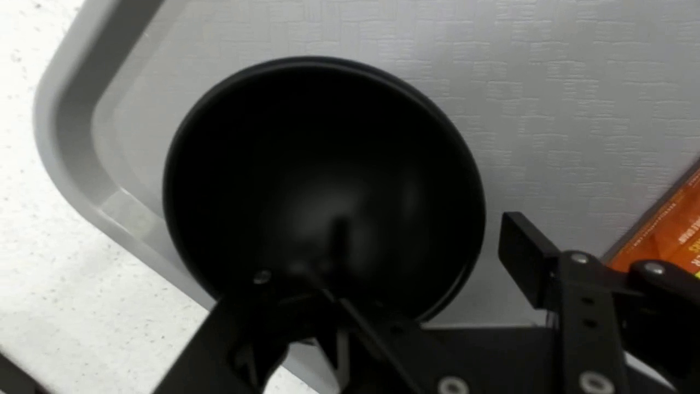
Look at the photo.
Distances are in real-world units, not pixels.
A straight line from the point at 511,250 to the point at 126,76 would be one hundred ninety-seven millimetres long.
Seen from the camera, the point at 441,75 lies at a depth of one hundred eighty-three millimetres.
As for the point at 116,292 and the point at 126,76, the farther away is the point at 116,292.
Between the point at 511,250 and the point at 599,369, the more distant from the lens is the point at 511,250.
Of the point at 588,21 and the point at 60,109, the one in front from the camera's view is the point at 588,21.
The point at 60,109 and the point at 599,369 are two hundred thirty-seven millimetres apart.
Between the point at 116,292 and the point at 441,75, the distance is two hundred forty-seven millimetres.
